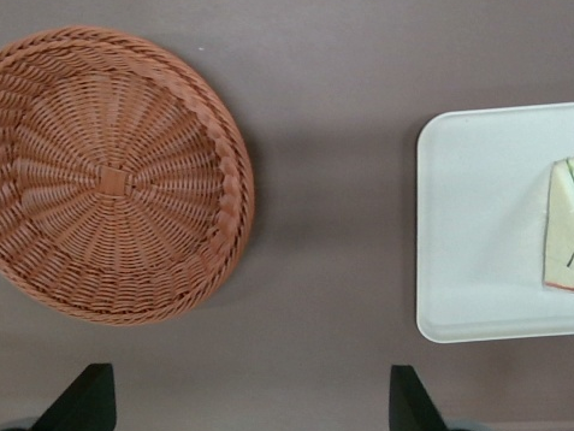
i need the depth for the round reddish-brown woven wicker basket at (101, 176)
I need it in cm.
About 48.4 cm
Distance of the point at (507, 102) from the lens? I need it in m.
About 0.462 m
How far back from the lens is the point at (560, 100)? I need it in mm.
About 460 mm
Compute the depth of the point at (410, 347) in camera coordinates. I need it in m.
About 0.556 m
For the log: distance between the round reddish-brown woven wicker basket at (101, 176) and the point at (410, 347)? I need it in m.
About 0.401 m
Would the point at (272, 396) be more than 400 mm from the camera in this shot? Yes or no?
Yes
